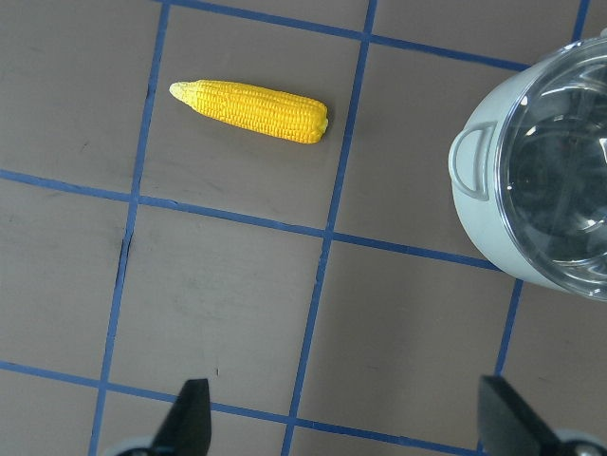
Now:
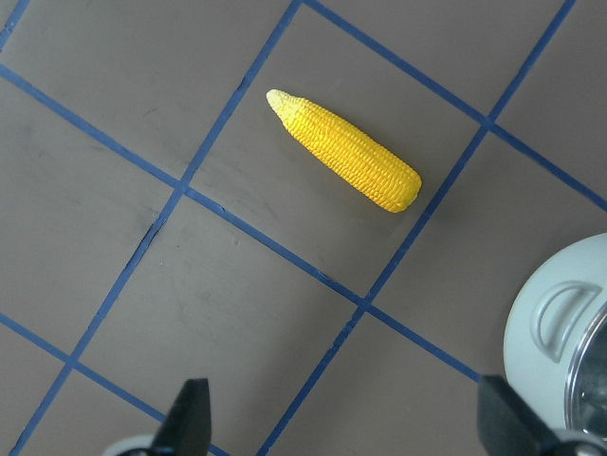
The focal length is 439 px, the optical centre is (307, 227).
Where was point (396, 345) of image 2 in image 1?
[371, 258]
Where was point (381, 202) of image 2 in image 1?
[299, 138]
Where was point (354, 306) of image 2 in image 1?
[320, 239]
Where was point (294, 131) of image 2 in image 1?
[202, 109]
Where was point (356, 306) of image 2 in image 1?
[321, 239]
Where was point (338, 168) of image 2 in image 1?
[250, 125]
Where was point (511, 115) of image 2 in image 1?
[383, 21]
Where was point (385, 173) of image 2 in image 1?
[289, 111]
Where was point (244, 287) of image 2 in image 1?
[220, 261]
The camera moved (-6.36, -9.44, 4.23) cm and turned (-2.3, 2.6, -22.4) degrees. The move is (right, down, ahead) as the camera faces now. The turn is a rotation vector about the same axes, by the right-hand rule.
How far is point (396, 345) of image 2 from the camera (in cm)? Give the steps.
Same point in image 1: (371, 258)
Lens distortion: small
With the camera's turn undone = (371, 258) rotated by (2.3, -2.6, 22.4) degrees = (338, 259)
Shift in y = 259 - 345 = -86 px
Pixels from centre = 259 - 227 = 32 px
Depth = (focal length · move down - pixels from centre · move ahead) / shift = (439 · (-9.44) - 32 · 4.23) / (-86) = (-4144.16 - 135.36) / (-86) = -4279.52 / (-86) = 49.8 cm
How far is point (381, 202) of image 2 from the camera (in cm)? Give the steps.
Same point in image 1: (299, 138)
Lens distortion: small
With the camera's turn undone = (299, 138) rotated by (2.3, -2.6, 22.4) degrees = (318, 120)
Shift in y = 120 - 202 = -82 px
Pixels from centre = 120 - 227 = -107 px
Depth = (focal length · move down - pixels from centre · move ahead) / shift = (439 · (-9.44) - (-107) · 4.23) / (-82) = (-4144.16 - (-452.61)) / (-82) = -3691.55 / (-82) = 45.0 cm
